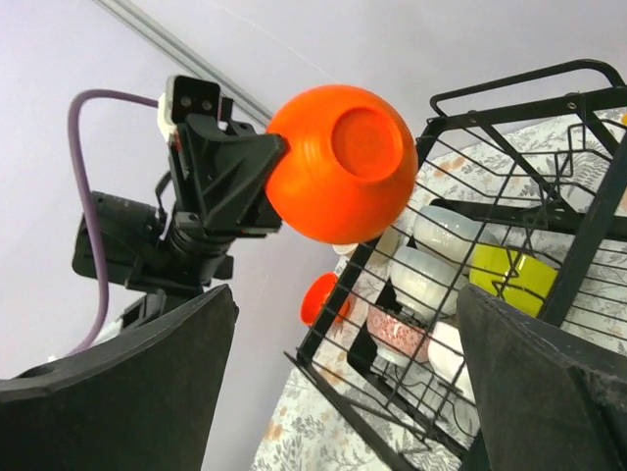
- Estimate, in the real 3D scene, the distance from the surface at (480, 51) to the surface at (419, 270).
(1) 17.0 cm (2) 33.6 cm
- 2
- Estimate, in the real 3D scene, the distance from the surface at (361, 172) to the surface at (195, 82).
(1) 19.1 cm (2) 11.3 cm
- 1
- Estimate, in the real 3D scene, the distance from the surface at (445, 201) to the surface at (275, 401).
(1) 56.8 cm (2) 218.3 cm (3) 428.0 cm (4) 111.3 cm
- 1
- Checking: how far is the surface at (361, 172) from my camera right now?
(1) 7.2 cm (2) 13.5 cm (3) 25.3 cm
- 3
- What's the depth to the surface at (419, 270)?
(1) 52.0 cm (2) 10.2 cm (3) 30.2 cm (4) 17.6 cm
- 1
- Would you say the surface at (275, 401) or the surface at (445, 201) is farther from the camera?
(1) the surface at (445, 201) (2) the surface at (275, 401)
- 2
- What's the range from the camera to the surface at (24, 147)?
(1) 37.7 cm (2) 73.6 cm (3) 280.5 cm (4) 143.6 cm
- 2
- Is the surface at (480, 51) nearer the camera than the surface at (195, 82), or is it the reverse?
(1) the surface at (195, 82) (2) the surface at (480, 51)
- 1
